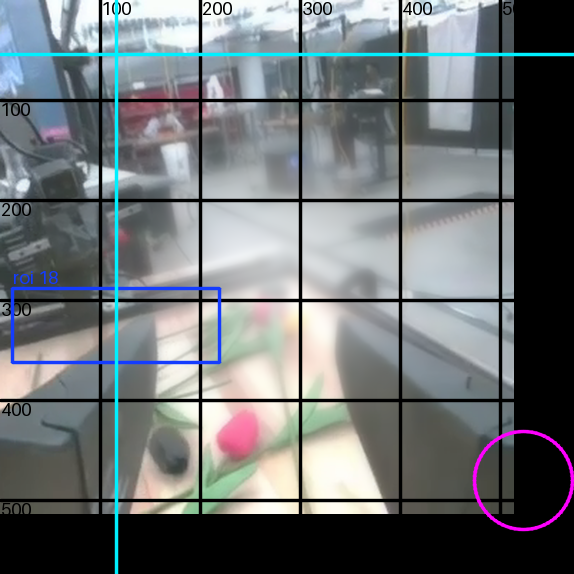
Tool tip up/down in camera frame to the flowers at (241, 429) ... down
